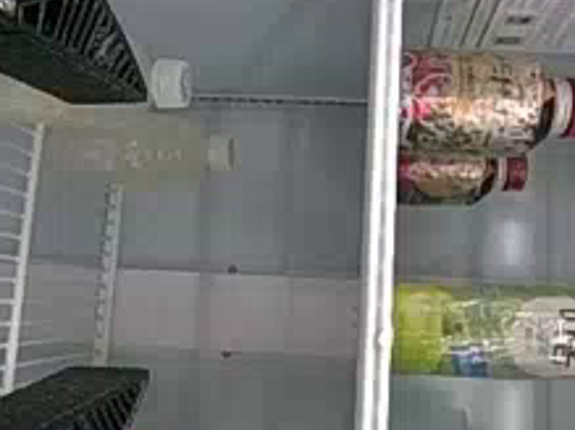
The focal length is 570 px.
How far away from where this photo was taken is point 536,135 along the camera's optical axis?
33.7cm

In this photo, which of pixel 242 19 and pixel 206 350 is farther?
pixel 206 350

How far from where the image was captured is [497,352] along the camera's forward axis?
313 mm

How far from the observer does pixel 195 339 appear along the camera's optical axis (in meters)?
0.629

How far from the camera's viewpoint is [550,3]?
15.51 inches

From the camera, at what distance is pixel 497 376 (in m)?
0.324

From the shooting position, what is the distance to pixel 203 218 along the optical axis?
648 millimetres

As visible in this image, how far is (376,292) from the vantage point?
275 millimetres

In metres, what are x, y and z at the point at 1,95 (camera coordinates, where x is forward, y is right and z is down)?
(0.375, -0.177, -0.074)

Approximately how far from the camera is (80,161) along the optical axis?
1.607ft

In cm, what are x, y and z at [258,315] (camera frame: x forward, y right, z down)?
(62.4, -3.0, 11.0)

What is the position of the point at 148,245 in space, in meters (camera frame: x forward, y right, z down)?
(0.649, -0.152, 0.034)

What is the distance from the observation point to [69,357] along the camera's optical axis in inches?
23.51

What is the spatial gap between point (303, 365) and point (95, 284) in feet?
0.789

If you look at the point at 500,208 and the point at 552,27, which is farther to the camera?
the point at 500,208

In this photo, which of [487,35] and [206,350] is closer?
[487,35]

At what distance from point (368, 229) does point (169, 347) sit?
1.353 ft

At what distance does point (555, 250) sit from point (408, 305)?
360mm

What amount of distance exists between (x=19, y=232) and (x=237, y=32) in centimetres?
24.4

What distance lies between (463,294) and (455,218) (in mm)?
307

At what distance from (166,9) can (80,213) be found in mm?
253
